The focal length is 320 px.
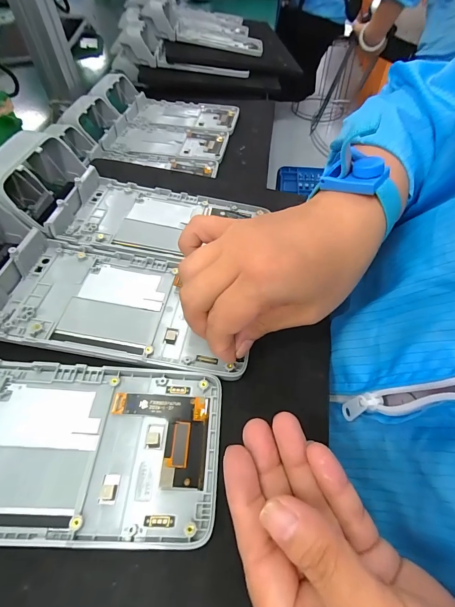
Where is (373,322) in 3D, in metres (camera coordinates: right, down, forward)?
(0.091, 0.011, 0.199)

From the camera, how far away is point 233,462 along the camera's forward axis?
0.148 meters

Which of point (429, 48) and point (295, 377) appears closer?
point (295, 377)

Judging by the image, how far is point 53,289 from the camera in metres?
0.223

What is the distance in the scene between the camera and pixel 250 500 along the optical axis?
0.463 feet

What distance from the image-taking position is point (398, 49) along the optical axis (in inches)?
38.75

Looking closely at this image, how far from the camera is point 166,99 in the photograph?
1.744 ft

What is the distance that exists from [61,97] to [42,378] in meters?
0.506

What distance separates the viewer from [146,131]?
1.556 feet

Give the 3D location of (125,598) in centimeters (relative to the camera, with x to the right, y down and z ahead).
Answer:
(-4.2, 12.3, 14.9)

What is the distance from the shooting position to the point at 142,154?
1.419ft

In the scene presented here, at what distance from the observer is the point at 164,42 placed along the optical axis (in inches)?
23.24

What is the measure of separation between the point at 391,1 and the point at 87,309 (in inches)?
43.96

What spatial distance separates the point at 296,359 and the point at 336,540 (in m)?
0.102

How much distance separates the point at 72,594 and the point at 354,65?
1772 millimetres

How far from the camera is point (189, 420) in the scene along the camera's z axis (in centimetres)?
18.3

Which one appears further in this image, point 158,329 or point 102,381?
point 158,329

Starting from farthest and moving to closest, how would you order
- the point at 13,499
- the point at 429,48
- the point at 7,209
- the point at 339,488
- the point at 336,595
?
the point at 429,48, the point at 7,209, the point at 13,499, the point at 339,488, the point at 336,595

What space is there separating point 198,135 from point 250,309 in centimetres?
40.5

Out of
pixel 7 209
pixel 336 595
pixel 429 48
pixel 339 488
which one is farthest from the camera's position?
pixel 429 48

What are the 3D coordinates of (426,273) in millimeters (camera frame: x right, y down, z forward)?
(107, -16, 169)

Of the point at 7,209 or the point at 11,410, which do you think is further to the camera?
the point at 7,209

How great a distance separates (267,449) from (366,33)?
3.943 feet
